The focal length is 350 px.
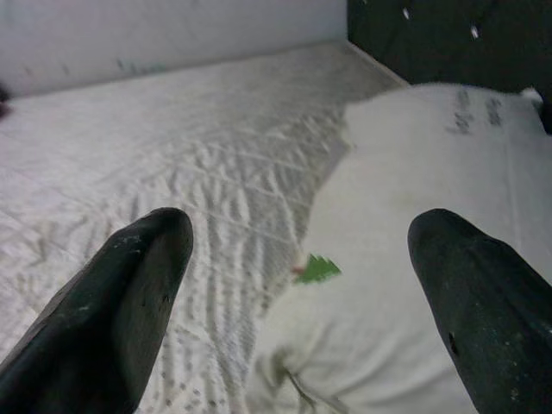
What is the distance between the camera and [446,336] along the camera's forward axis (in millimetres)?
87

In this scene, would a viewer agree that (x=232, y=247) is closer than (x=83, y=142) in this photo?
Yes

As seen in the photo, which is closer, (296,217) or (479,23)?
(296,217)

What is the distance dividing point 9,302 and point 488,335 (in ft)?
2.106

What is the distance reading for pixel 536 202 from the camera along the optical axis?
1.116 feet

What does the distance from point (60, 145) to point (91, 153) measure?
126 mm

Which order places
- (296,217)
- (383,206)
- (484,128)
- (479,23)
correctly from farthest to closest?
(479,23) → (296,217) → (484,128) → (383,206)

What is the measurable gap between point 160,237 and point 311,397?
308 mm

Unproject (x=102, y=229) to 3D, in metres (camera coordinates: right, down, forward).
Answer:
(-0.315, 0.040, 0.621)

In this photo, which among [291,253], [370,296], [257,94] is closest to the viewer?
[370,296]

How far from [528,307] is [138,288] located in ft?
0.227

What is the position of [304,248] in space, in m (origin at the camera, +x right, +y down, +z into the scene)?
(0.026, 0.045, 0.383)

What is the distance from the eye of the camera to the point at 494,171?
370 mm

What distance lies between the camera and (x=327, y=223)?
0.395 meters

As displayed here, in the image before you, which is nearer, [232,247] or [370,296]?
[370,296]

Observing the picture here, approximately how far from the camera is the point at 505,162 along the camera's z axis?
38.2 centimetres

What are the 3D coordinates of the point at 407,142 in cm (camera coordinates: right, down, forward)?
(15.7, -8.0, 43.8)

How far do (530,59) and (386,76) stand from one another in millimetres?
459

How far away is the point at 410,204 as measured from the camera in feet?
1.161

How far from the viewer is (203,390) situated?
0.386 meters

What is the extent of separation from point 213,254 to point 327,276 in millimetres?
260

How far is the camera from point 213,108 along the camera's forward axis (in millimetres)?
964

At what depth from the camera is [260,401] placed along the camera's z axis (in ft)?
1.099
